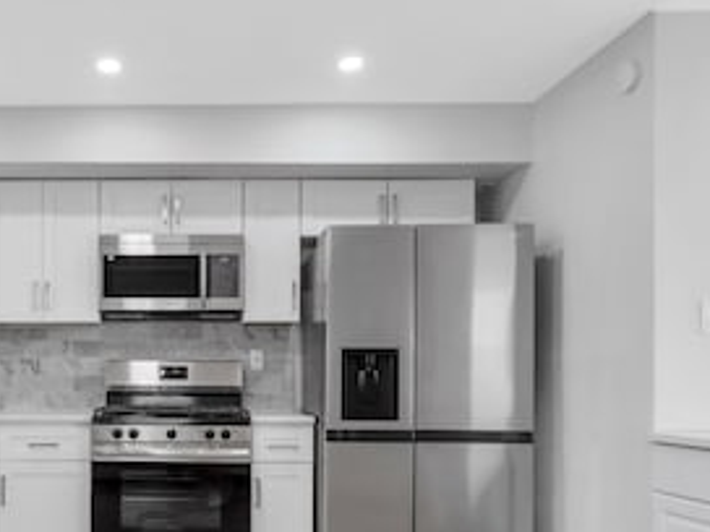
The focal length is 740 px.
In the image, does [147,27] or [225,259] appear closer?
[147,27]

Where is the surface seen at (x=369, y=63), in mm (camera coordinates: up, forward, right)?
(852, 3453, 19)

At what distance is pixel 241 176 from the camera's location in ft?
13.2

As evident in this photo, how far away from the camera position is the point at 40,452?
342cm

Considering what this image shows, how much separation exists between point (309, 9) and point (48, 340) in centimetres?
234

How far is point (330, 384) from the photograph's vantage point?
357 centimetres

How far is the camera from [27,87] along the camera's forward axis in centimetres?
332

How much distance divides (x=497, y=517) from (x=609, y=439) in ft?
2.16

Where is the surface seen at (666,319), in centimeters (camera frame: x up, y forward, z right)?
(-22, 307, 108)

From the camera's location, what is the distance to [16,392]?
392 centimetres

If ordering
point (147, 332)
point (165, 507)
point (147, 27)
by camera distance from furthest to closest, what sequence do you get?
1. point (147, 332)
2. point (165, 507)
3. point (147, 27)

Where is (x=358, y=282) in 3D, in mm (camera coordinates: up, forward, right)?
(-91, 3634, -10)

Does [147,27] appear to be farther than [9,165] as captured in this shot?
No

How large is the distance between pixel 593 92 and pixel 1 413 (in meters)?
3.18

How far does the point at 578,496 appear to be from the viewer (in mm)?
3508

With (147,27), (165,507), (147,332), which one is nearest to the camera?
(147,27)

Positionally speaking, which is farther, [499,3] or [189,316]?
[189,316]

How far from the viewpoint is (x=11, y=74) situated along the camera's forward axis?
3.18 m

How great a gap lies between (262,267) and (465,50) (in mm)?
1398

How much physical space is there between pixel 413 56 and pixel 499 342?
1.34 m

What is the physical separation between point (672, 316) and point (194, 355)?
2297mm

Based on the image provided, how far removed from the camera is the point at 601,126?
3532 mm

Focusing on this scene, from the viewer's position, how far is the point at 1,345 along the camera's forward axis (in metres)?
3.94
